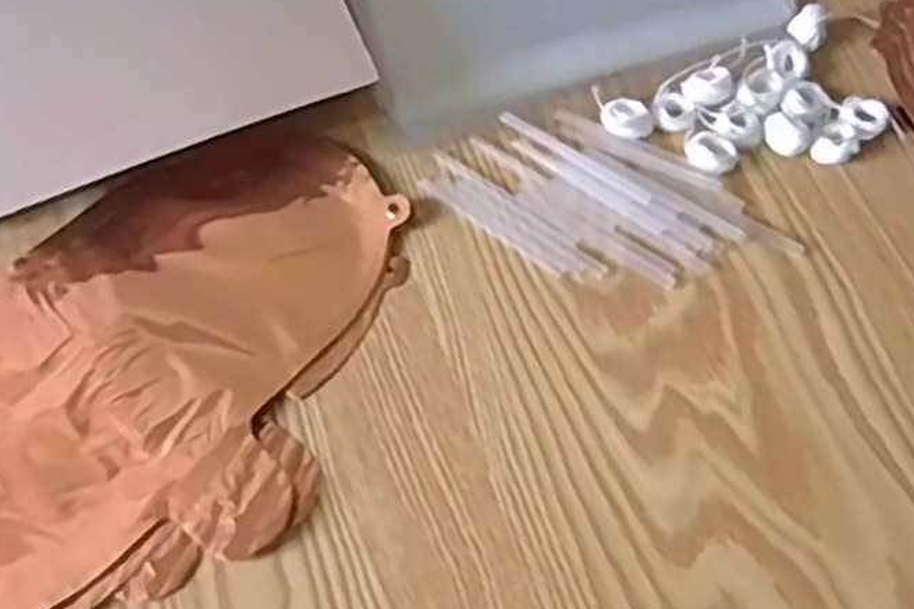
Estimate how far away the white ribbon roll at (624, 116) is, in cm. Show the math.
Edges: (600, 119), (654, 119)
Actual span ≈ 2.5 cm
Apparent span = 654 - 600 = 54 px
Focal length ≈ 1010 px
Distance from the camera = focal length · actual span / apparent span = 1010 · 2.5 / 54 = 46.8 cm
